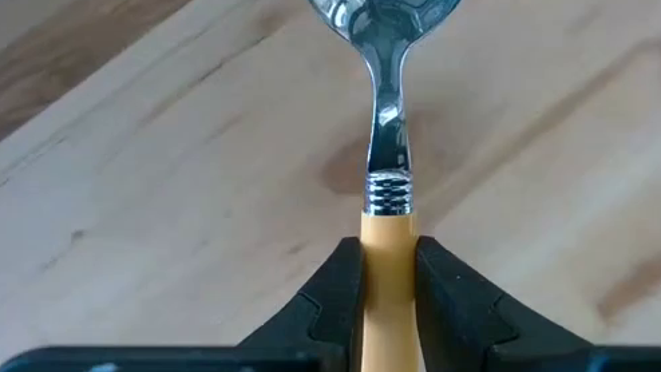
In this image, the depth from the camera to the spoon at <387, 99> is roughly 96mm.
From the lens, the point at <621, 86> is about 143mm away.
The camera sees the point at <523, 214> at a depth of 148mm.
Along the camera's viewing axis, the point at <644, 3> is 137mm out.
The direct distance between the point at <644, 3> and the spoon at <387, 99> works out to 109mm.
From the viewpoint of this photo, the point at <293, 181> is 133mm away.
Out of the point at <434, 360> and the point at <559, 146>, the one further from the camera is the point at <559, 146>.
